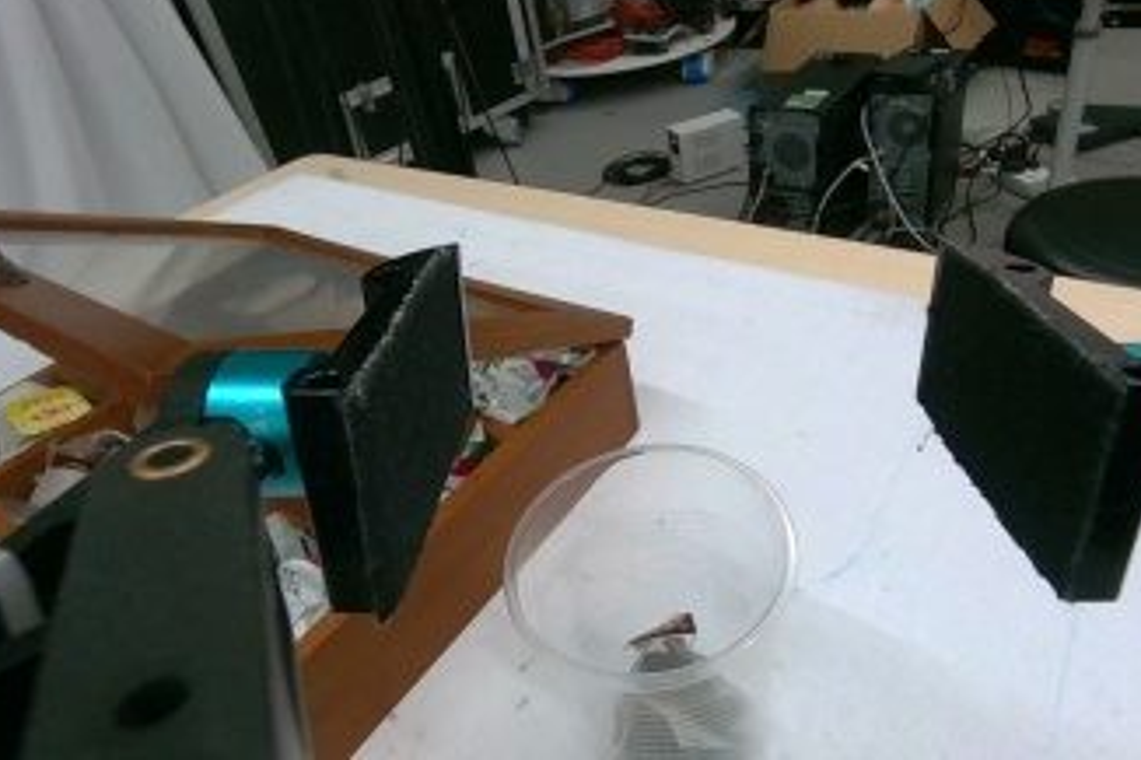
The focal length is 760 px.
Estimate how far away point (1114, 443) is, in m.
0.071
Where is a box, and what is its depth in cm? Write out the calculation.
Pixel: (845, 15)
Edges: (766, 32), (981, 3)
Apparent size = √((981 − 766)² + (32 − 3)²) = 217 px
Actual size ≈ 69.1 cm
Distance from the camera = focal length × actual size ÷ apparent size = 760 × 69.1 ÷ 217 = 242.0 cm
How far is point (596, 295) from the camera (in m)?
0.453
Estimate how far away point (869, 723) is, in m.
0.231
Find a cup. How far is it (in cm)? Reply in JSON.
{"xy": [649, 565], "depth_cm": 22.2}
